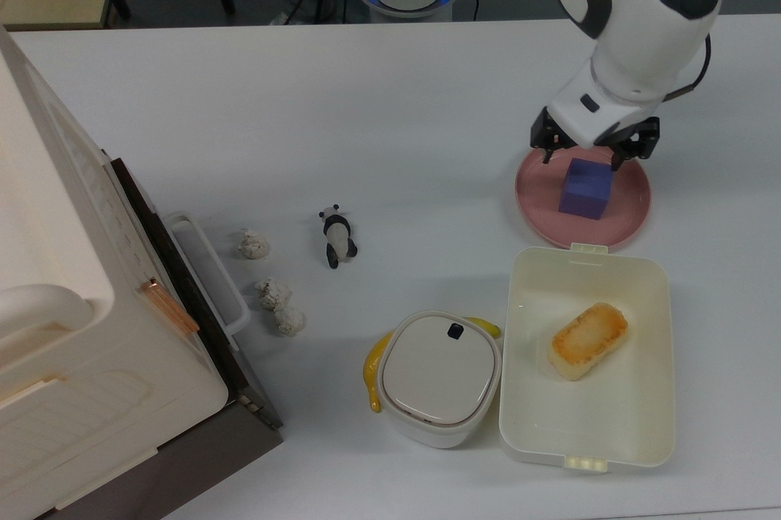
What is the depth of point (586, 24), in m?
0.612
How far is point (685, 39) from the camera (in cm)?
55.0
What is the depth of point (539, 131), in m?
0.772
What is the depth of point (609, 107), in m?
0.647
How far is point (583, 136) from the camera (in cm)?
65.0
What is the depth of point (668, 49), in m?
0.559
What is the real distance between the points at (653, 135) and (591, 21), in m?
0.203
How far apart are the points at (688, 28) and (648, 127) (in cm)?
23.1
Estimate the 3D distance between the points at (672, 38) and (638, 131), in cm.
22.5
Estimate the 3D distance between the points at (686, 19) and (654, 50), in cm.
3.9
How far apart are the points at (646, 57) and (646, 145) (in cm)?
22.0
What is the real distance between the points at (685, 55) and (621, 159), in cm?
25.6
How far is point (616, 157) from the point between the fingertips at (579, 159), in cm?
4.8
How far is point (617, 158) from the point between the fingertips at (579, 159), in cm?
4.9
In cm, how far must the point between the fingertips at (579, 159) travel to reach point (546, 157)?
5.2
